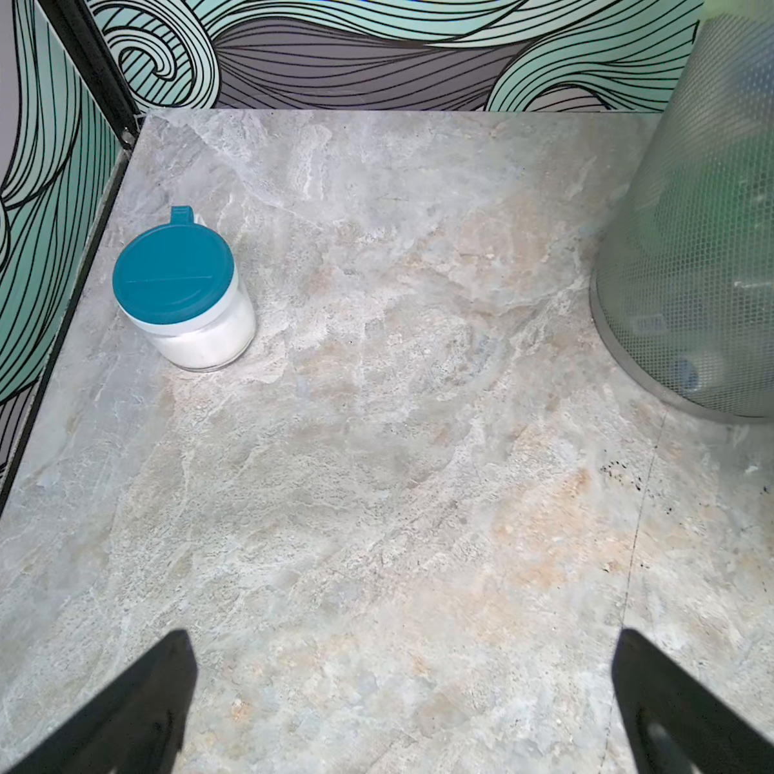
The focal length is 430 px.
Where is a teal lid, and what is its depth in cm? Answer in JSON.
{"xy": [174, 267], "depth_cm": 31.6}
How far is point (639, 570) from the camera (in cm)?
31.1
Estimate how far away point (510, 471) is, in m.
0.340
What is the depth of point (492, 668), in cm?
28.6
